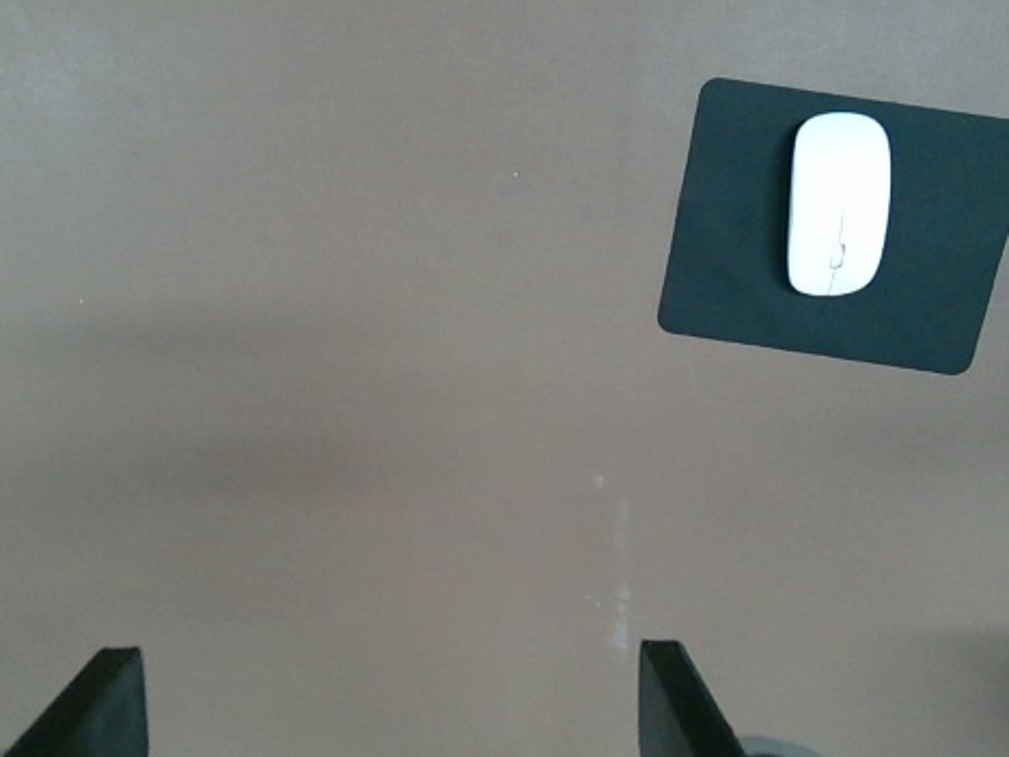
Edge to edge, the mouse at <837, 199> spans 5.9 cm.
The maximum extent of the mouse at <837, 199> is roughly 11.0 cm.
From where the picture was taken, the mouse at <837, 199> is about 50.3 cm away.
